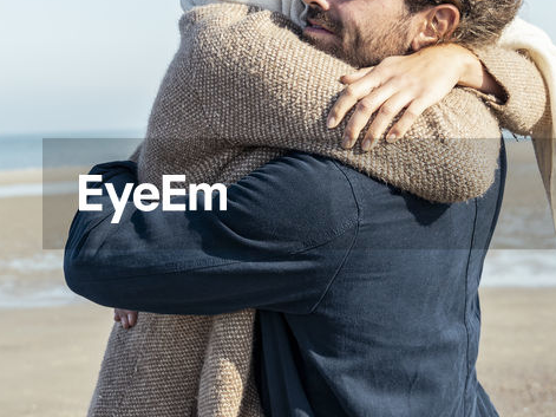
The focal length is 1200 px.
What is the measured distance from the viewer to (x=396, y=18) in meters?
2.27

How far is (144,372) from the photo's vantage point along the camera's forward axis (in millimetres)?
2268

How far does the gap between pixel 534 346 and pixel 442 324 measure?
32.1 feet

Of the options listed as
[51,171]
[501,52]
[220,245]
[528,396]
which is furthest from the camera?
[51,171]

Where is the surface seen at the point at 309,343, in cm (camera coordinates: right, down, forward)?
(6, 24, 215)

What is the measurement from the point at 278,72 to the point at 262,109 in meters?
0.07

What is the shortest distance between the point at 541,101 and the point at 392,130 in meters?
0.56

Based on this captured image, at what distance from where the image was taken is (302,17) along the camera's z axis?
2341mm

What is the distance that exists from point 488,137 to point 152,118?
2.07 ft

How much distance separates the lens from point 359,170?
2086 mm

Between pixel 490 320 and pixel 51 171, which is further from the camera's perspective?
pixel 51 171

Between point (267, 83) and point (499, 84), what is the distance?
1.79 ft

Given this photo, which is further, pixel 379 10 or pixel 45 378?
pixel 45 378

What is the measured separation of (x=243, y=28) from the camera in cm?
216

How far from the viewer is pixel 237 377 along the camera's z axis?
2.17m

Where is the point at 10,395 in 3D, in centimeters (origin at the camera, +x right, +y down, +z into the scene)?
(-231, 160, 1033)

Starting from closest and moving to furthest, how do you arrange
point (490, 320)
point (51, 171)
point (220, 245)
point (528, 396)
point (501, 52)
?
point (220, 245) → point (501, 52) → point (528, 396) → point (490, 320) → point (51, 171)

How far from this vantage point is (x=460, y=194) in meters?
2.15

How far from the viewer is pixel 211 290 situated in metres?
2.06

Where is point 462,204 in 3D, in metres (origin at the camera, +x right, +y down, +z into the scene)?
(0.35, -0.01, 2.26)

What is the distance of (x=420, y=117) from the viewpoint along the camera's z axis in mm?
2139

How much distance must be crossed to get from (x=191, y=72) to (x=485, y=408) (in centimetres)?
108

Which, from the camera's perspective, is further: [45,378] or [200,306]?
[45,378]
